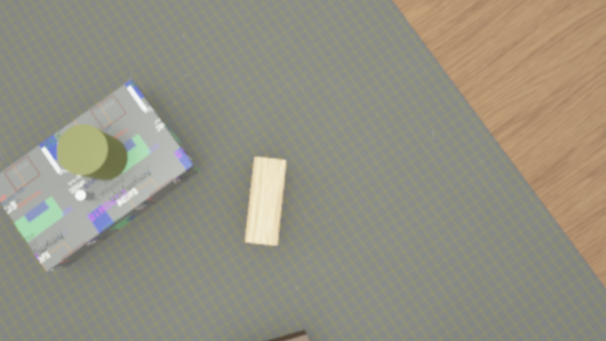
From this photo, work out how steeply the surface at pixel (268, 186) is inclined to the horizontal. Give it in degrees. 0°.
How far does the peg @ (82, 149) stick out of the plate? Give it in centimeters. 6 cm.
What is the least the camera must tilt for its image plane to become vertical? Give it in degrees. 84°.
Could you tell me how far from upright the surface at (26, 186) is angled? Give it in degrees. 90°.
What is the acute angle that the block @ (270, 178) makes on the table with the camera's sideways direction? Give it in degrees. 84°.
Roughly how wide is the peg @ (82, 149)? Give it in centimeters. 4 cm.
